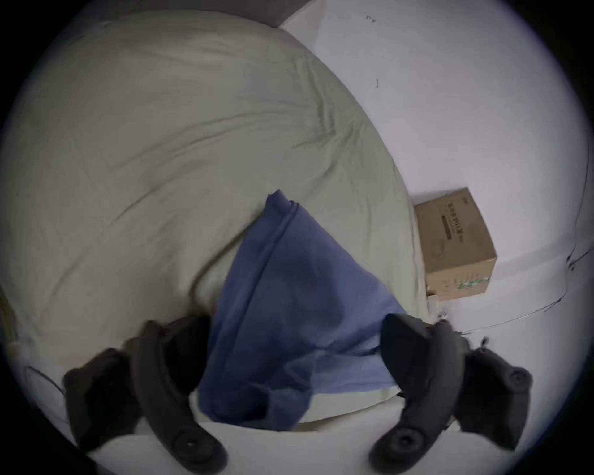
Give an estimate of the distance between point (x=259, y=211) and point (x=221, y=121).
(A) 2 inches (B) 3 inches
(B) 3 inches
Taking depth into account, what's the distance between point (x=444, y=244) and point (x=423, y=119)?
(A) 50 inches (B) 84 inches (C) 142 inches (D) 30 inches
(D) 30 inches
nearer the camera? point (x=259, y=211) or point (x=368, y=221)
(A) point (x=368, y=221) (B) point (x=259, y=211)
(B) point (x=259, y=211)
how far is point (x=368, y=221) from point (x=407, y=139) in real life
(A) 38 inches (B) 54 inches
(A) 38 inches
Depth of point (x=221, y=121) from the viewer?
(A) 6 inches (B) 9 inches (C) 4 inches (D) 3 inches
(C) 4 inches
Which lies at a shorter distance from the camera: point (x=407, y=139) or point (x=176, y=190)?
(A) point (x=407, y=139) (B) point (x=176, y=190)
(B) point (x=176, y=190)
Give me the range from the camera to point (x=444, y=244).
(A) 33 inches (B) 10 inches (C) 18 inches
(A) 33 inches
